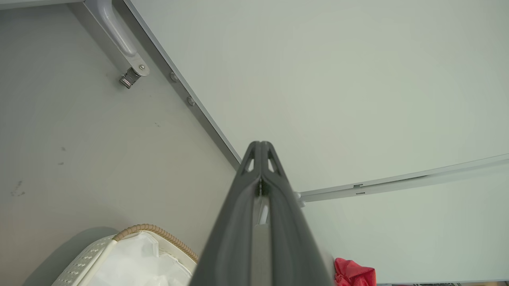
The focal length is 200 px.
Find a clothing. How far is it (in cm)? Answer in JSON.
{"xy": [354, 273], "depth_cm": 55.1}
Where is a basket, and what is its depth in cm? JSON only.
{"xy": [119, 258], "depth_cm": 31.7}
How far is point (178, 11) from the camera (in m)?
0.520
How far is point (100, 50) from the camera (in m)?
0.427
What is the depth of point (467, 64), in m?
0.455
